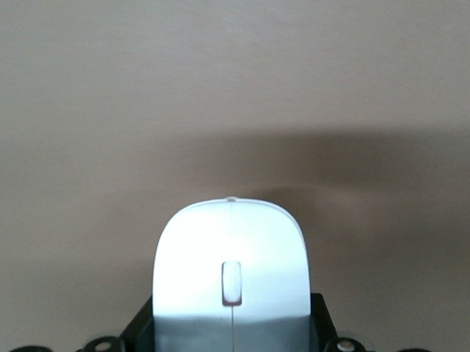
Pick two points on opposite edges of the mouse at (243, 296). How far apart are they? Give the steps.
Physical span ~ 5.8 cm
Edges: (153, 296), (309, 296)
Span in pixels = 309 - 153 = 156 px
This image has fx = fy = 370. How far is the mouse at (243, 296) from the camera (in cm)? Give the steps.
Depth = focal length * physical span / span in pixels = 370 * 5.8 / 156 = 13.8 cm
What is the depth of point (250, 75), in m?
0.186
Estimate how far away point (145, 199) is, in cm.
20.5
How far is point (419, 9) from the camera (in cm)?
17.5
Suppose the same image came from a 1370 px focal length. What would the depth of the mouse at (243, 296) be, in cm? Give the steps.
Depth = focal length * physical span / span in pixels = 1370 * 5.8 / 156 = 50.9 cm
